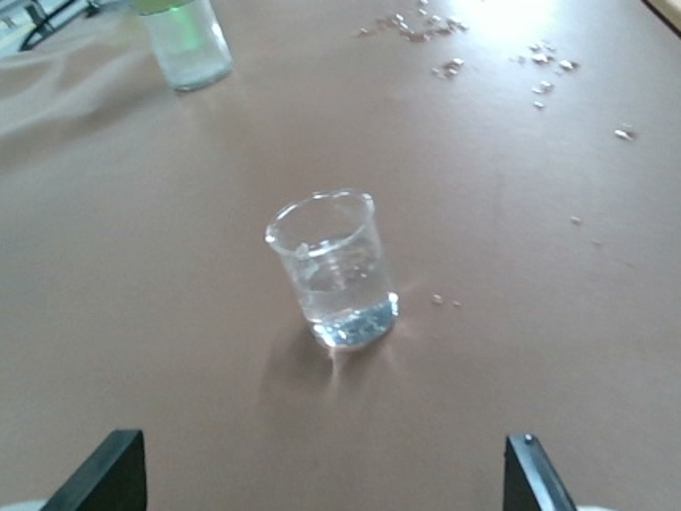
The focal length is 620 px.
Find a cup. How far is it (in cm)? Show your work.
Location: (361, 288)
Endpoints: (308, 197), (378, 337)
Size in pixels = sqrt((378 - 308)**2 + (337 - 197)**2) = 157 px
Physical size ~ 7.4 cm
Depth = focal length * physical size / size in pixels = 620 * 7.4 / 157 = 29.2 cm
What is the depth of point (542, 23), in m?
0.557
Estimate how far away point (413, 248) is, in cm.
33.5
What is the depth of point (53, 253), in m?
0.427
